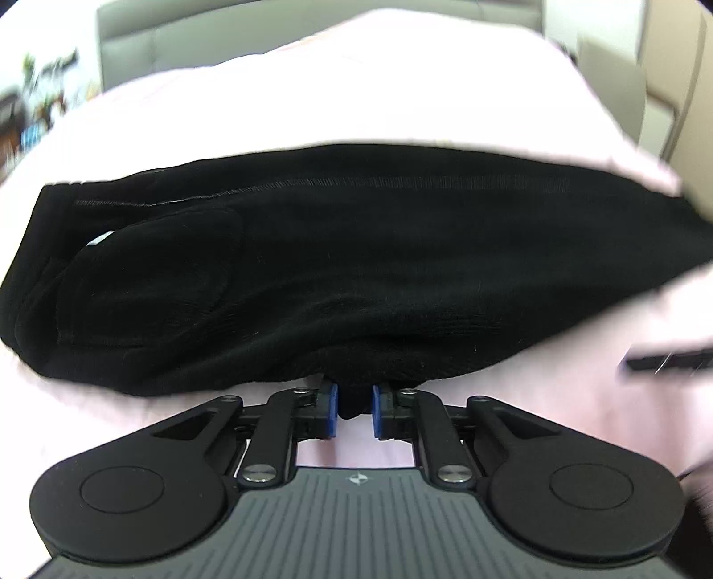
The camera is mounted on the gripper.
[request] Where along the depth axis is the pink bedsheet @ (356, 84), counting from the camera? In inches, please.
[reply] I'd estimate 22.5 in.
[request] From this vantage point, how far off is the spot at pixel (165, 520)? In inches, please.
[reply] The camera is 1.7 in from the spot at pixel (165, 520).
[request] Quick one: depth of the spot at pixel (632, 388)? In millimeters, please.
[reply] The spot at pixel (632, 388) sits about 173 mm away.
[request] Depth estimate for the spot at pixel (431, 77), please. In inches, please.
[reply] Estimated at 24.9 in.
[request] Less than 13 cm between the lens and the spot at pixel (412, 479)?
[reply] yes
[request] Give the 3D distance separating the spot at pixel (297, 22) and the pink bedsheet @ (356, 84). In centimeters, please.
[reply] My estimate is 69.4 cm.
